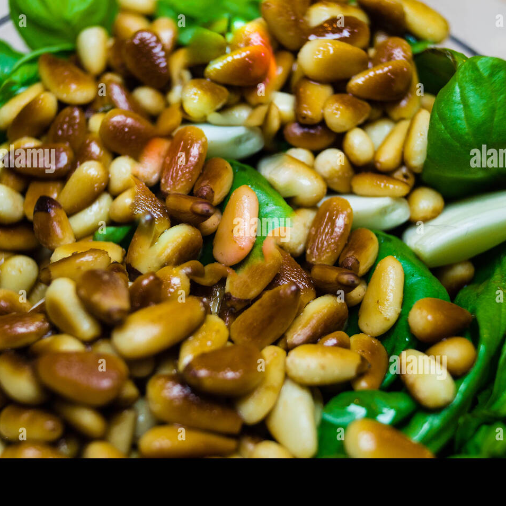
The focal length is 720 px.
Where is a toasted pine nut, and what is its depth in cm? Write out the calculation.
Location: (381, 442)
Endpoints: (345, 434), (433, 455)
Size in pixels = √((433 - 345)² + (455 - 434)²) = 90 px
Physical size ≈ 1.2 cm
Depth = focal length × physical size / size in pixels = 720 × 1.2 / 90 = 9.6 cm
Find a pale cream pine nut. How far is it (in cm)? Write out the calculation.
Location: (294, 420)
Endpoints: (287, 378), (300, 458)
Size in pixels = √((300 - 287)² + (458 - 378)²) = 81 px
Physical size ≈ 1.1 cm
Depth = focal length × physical size / size in pixels = 720 × 1.1 / 81 = 9.8 cm
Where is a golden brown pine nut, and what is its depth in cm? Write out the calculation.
Location: (183, 443)
Endpoints: (139, 442), (237, 444)
Size in pixels = √((237 - 139)² + (444 - 442)²) = 98 px
Physical size ≈ 1.3 cm
Depth = focal length × physical size / size in pixels = 720 × 1.3 / 98 = 9.6 cm
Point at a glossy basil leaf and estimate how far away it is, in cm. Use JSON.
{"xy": [484, 337], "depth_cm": 11.0}
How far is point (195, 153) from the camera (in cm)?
11.9
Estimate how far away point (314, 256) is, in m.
0.12
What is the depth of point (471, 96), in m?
0.12
